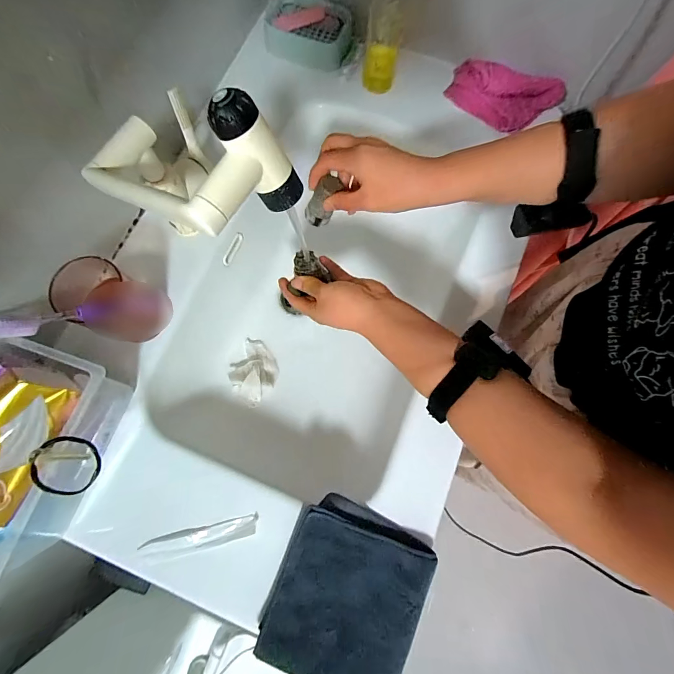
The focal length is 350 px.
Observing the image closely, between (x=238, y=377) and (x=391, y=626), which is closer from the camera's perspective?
(x=391, y=626)

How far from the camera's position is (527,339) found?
431mm

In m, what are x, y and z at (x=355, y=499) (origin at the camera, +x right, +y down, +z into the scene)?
(0.022, 0.192, 0.411)

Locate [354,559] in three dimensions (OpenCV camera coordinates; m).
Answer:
(0.019, 0.241, 0.378)

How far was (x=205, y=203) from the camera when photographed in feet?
0.768

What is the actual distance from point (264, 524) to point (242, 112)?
1.292ft

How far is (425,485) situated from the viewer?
43.1cm

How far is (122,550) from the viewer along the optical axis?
0.389 metres

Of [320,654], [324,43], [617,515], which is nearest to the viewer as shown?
[617,515]

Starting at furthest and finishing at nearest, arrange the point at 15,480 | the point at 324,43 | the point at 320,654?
the point at 324,43 → the point at 320,654 → the point at 15,480

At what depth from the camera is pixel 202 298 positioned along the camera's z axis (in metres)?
0.522

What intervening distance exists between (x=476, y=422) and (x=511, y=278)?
26.7 centimetres

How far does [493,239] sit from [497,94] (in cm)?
22.3

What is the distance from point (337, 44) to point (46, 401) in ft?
1.972

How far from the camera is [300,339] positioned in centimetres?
58.0

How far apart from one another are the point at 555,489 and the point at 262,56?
0.689 meters

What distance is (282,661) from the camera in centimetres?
34.2

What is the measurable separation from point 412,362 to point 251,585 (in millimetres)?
301

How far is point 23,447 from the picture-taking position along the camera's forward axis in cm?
30.3

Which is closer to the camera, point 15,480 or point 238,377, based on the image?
point 15,480

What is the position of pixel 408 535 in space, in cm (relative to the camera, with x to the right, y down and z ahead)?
(8.0, 22.2, 39.1)

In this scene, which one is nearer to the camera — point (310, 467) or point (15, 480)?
point (15, 480)

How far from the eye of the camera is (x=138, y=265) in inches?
18.61
